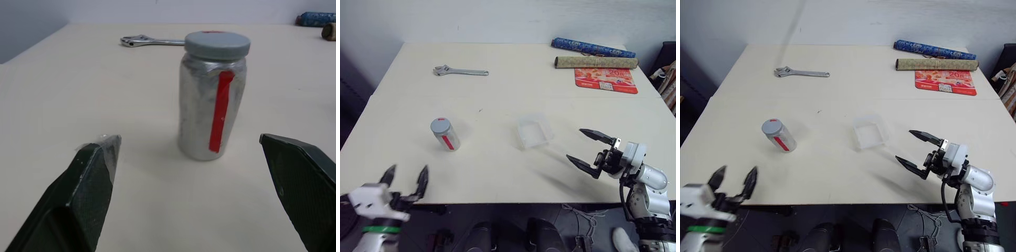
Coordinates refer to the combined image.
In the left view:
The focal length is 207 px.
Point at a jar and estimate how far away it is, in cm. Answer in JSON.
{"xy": [212, 102], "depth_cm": 16.1}
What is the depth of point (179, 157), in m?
0.201
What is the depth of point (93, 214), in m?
0.067
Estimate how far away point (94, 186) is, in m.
0.068
